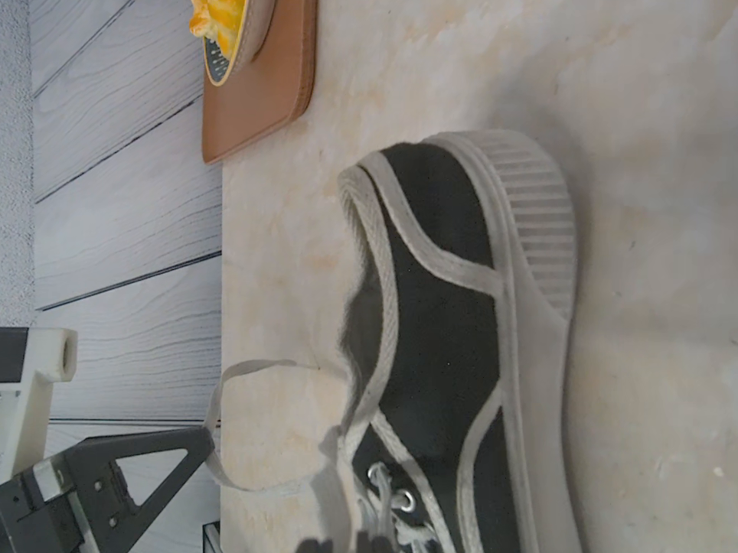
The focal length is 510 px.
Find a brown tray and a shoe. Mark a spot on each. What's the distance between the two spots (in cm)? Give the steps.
Brown tray: at (259, 101), depth ≈ 48.9 cm
Shoe: at (458, 213), depth ≈ 17.0 cm
Offset across the image ≈ 17.0 cm
Depth offset = 48.9 - 17.0 = 31.9 cm
Distance = √(offset across the image² + depth offset²) = √(17.0² + 31.9²) = 36.1 cm
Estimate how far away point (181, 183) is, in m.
0.697
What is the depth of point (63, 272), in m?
0.664
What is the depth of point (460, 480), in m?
0.165
